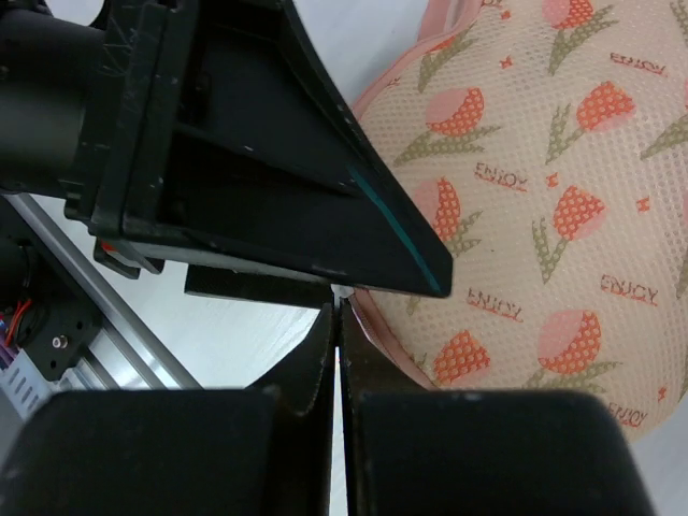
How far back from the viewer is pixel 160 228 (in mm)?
91

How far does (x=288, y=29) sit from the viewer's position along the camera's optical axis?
99mm

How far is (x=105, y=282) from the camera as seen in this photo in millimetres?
336

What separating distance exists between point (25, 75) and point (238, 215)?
0.072 m

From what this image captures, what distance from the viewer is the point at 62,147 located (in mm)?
116

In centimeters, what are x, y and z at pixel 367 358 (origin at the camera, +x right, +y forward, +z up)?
(0.6, 9.9, -2.3)

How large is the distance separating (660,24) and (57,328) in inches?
16.88

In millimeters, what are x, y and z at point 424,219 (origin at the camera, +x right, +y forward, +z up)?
(22, 114, 11)

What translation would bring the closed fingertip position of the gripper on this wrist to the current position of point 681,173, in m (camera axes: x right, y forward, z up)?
(0.142, 0.023, 0.056)

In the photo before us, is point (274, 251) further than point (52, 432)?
Yes

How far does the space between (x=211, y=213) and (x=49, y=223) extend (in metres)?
0.347

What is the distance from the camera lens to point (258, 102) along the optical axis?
0.104 metres

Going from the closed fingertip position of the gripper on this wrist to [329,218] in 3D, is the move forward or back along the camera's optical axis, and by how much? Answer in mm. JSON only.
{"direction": "back", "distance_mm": 44}

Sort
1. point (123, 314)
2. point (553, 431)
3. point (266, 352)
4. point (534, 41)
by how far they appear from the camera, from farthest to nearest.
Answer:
point (123, 314) > point (266, 352) > point (534, 41) > point (553, 431)

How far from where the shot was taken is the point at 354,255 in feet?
0.348

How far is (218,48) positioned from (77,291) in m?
0.302

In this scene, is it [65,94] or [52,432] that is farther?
[65,94]

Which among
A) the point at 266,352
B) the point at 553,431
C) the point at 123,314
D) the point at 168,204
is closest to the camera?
the point at 553,431

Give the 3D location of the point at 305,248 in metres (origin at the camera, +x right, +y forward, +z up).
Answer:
(-0.009, 0.103, 0.002)

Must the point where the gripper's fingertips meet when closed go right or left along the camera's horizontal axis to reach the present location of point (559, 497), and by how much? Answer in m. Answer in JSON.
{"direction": "right", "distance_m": 0.017}

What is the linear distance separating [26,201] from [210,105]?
1.216ft

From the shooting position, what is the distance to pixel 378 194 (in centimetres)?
11.0

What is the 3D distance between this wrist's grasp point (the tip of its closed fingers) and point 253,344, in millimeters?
154

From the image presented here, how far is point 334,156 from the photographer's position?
0.353ft

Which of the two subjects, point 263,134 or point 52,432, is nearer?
point 52,432

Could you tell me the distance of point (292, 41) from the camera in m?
0.100

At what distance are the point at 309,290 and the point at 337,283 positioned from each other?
92 millimetres
